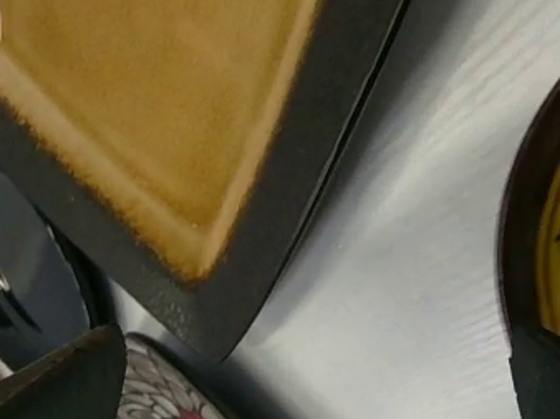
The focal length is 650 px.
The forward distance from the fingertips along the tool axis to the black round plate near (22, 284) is 14.1 cm.
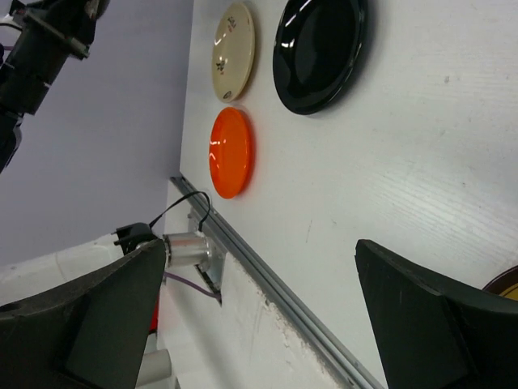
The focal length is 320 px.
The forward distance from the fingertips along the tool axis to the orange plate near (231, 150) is 33.6 cm.
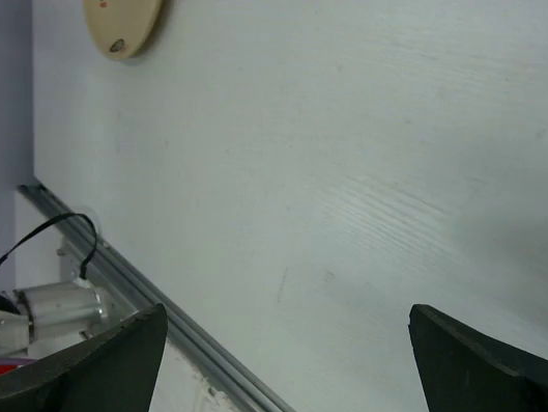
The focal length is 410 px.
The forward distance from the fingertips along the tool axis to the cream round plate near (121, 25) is 34.1 cm.
